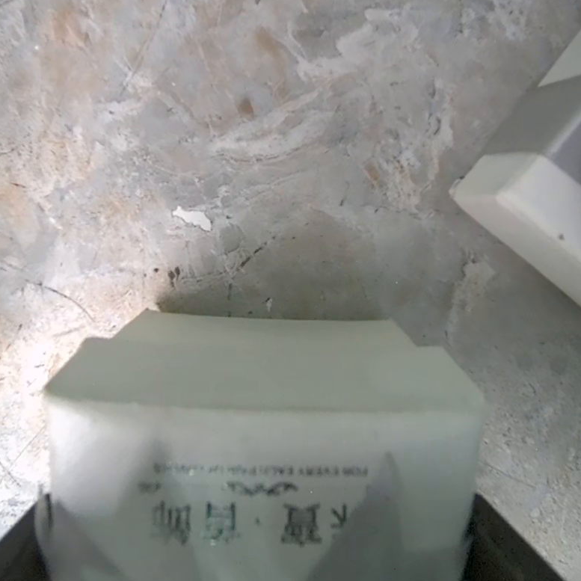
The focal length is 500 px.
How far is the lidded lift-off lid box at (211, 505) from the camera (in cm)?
8.2
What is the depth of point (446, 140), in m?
0.144
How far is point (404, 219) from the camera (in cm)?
14.6
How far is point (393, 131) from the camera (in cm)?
14.4
